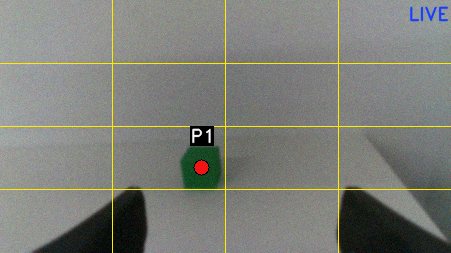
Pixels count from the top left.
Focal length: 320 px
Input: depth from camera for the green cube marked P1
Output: The depth is 0.479 m.
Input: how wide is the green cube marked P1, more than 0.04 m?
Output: yes
